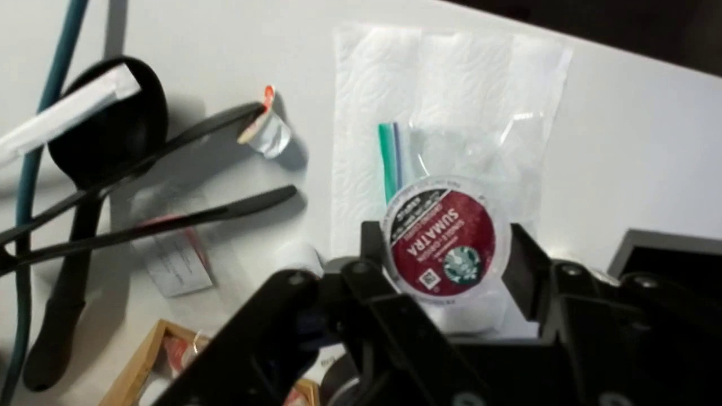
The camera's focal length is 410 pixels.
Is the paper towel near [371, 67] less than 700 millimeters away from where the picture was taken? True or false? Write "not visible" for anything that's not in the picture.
True

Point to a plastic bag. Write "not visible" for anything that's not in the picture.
[485, 153]

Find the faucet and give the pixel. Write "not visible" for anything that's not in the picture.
not visible

